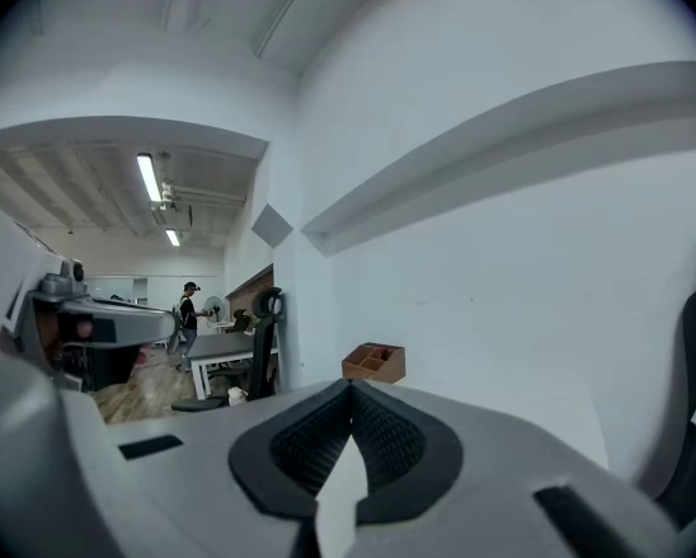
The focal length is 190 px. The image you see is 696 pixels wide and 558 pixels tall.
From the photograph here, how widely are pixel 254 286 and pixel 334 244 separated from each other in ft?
6.326

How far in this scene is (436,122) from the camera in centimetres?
42.3

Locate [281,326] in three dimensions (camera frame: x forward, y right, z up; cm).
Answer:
(115.6, -42.3, -29.6)

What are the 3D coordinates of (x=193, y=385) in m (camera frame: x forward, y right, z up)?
(2.011, -2.146, -1.456)

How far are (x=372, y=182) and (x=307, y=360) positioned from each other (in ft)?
2.906

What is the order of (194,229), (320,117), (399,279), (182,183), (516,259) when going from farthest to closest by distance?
(194,229)
(182,183)
(320,117)
(399,279)
(516,259)

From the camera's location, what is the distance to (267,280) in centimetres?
207.5

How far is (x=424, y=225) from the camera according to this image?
2.129 ft

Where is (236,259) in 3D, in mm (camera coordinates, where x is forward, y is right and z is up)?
(3186, -2006, 356)

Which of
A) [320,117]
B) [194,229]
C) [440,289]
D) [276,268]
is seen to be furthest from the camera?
[194,229]

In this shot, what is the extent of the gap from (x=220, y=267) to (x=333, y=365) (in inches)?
223.61

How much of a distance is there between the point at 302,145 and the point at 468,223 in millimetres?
1091

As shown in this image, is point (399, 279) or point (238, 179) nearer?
point (399, 279)

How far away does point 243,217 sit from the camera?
2.916m

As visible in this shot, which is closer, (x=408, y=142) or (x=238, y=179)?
(x=408, y=142)

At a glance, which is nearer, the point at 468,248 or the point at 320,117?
the point at 468,248

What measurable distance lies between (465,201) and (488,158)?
6.28 inches

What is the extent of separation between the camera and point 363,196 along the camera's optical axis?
759 mm

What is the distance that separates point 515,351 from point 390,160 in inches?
26.77

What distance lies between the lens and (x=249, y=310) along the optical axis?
274.8 centimetres

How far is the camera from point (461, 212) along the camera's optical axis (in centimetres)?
54.5

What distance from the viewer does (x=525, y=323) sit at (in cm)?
39.5

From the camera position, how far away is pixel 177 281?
449.7 centimetres
